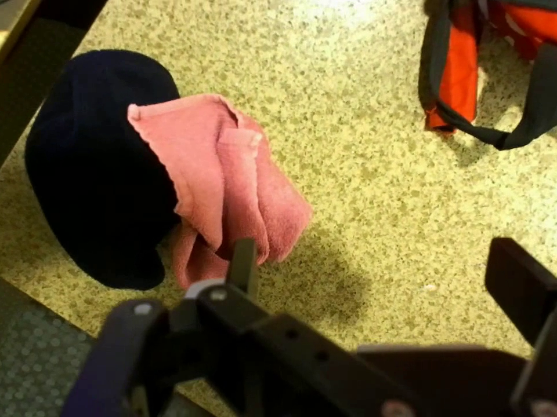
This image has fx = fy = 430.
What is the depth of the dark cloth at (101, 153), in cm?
37.8
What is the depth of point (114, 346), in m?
0.09
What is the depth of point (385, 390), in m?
0.07
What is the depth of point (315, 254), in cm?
44.8
